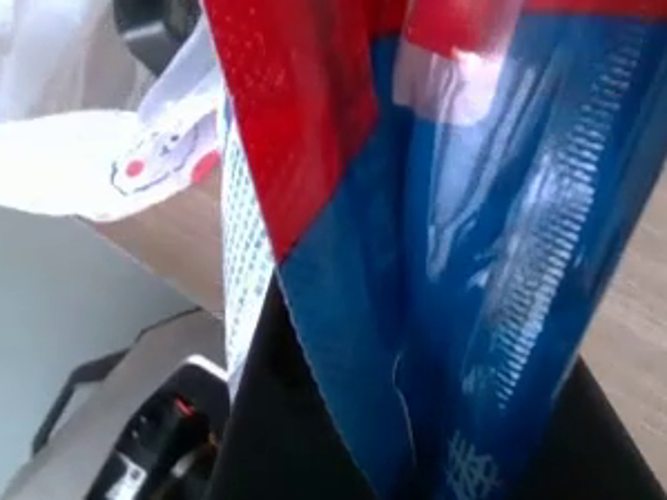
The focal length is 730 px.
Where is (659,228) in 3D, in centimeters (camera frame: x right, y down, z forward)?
(18.4, -1.3, 41.2)

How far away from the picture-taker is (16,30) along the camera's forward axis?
496 millimetres

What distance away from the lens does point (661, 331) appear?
15.78 inches

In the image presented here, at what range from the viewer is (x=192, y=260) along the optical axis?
1.573 feet

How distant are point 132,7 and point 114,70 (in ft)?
0.38

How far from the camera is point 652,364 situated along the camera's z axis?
398 mm

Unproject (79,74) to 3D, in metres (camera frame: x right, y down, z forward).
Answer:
(-0.185, -0.129, 0.520)

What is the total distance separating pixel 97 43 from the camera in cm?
52.3

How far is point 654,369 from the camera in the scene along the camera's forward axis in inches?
15.63

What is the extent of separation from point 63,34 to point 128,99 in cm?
6.7

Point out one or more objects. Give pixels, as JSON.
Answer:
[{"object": "snack bag", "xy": [500, 146]}]

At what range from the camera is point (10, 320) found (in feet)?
4.43

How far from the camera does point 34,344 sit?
132.7 cm
